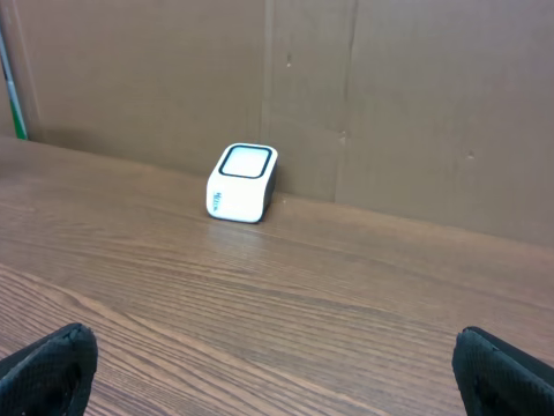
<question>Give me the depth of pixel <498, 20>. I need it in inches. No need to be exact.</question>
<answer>19 inches.</answer>
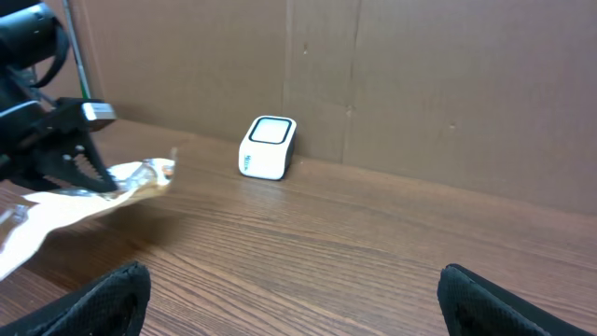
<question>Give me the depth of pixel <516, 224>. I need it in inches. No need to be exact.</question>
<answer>18 inches.</answer>
